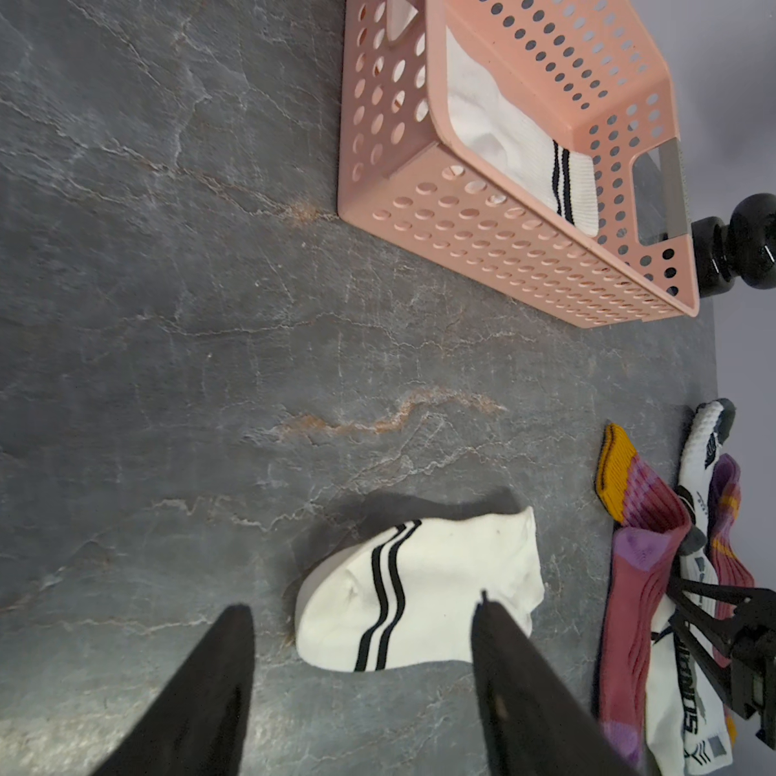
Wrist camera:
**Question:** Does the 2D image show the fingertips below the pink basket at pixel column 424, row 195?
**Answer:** yes

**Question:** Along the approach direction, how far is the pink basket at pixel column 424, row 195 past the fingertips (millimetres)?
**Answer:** 154 mm

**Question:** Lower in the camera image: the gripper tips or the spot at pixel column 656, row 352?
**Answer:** the gripper tips

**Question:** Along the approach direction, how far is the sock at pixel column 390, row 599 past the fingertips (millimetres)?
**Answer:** 85 mm

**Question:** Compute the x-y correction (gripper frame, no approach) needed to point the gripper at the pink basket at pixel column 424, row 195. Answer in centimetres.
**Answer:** 3.2 cm to the right, then 6.9 cm up

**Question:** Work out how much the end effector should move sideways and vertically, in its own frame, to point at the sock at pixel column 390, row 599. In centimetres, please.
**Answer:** 1.8 cm to the right, then 9.9 cm down

